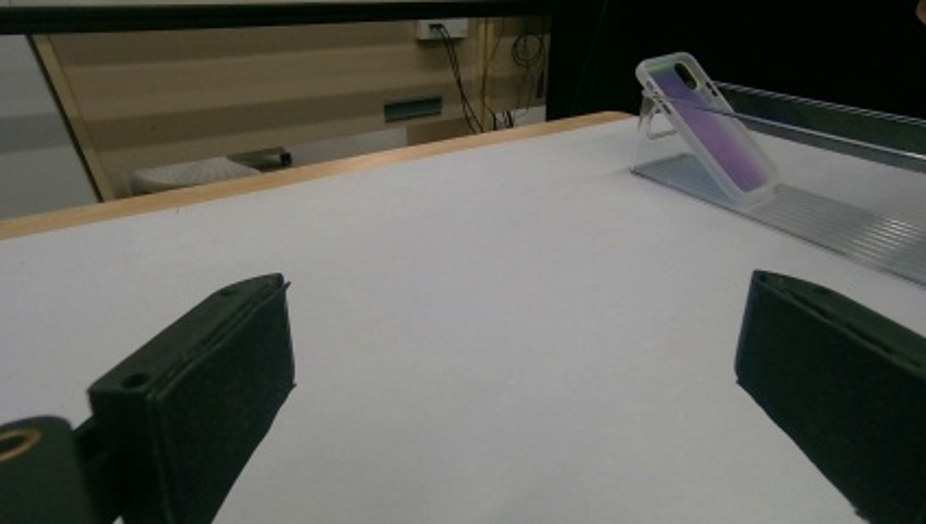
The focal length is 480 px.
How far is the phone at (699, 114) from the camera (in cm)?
41.3
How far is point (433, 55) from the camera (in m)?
1.51
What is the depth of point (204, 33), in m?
1.16
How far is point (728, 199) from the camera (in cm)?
38.2
